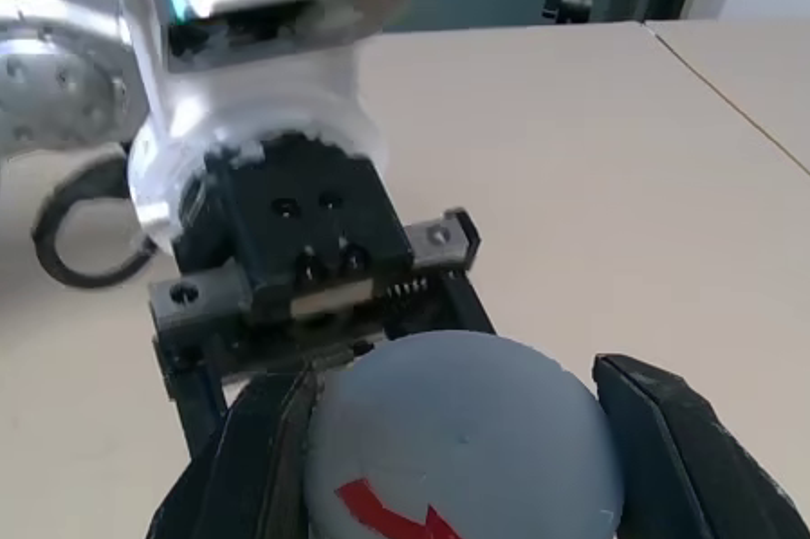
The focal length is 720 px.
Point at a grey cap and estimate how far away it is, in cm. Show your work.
Location: (466, 487)
Endpoints: (305, 482), (621, 482)
Size in the image = 621 - 305 = 316 px
Physical size ≈ 4.8 cm
Depth = focal length * physical size / size in the image = 720 * 4.8 / 316 = 10.9 cm
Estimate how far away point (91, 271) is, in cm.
43.6
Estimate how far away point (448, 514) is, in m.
0.104
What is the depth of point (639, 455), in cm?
10.6
